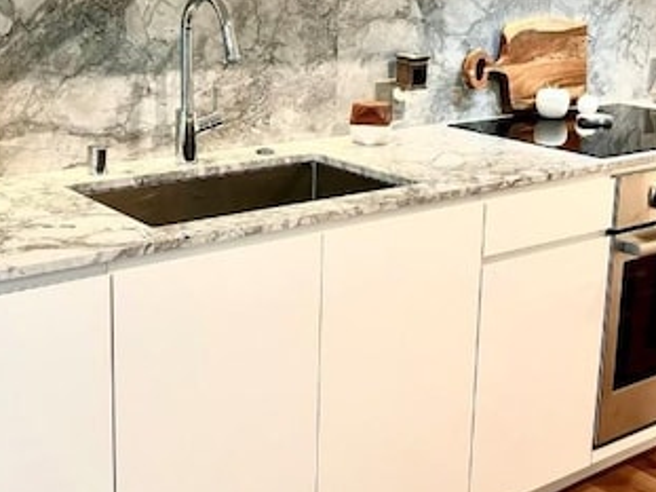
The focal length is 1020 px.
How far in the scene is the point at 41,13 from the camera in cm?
221

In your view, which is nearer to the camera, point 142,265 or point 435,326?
point 142,265

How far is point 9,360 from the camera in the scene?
168cm

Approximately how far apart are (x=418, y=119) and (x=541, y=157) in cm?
49

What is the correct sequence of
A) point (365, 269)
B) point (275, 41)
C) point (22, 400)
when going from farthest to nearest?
point (275, 41) → point (365, 269) → point (22, 400)

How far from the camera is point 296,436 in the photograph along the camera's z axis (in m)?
2.12

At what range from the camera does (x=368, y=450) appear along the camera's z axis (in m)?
2.28

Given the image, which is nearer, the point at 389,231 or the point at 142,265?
the point at 142,265

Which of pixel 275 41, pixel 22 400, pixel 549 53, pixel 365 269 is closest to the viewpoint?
pixel 22 400

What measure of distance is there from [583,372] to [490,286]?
47 centimetres

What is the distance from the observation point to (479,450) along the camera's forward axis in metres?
2.53

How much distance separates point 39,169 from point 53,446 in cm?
76

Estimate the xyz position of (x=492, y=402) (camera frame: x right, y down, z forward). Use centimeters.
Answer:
(39, 37, 251)

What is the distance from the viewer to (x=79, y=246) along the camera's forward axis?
5.78 ft

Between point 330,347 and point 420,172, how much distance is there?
19.7 inches

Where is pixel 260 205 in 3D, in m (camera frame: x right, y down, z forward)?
(-0.17, -0.10, 2.52)

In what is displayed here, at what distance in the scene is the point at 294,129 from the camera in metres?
2.71

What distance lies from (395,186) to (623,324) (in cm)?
86

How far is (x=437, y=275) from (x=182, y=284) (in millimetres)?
657

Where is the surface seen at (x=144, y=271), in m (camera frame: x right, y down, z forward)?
(-0.33, 0.04, 1.81)

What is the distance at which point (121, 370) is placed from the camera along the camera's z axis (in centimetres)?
182

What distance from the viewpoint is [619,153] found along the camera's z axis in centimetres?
268

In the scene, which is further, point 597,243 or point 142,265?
point 597,243
